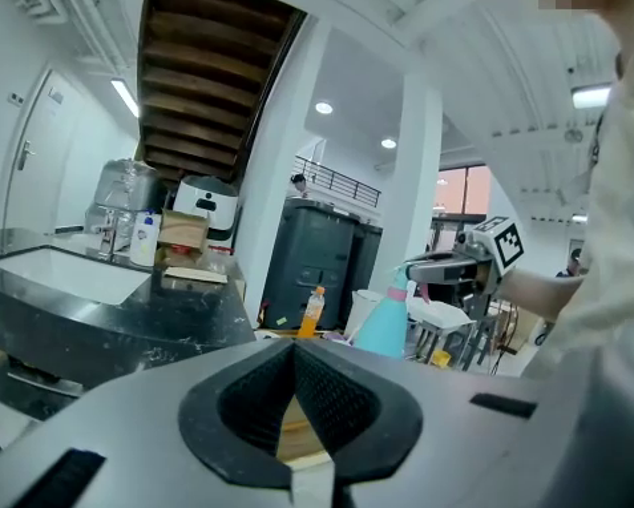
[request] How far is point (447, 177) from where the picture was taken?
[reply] Roughly 662.7 centimeters from the viewpoint.
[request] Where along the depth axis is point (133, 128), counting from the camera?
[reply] It's about 274.3 centimeters away.
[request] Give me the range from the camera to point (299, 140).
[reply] Depth: 101.1 centimeters.
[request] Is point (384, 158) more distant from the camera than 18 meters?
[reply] no
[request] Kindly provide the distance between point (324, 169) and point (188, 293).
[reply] Just about 735.6 centimeters.
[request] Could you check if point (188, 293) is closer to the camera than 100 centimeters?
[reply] yes
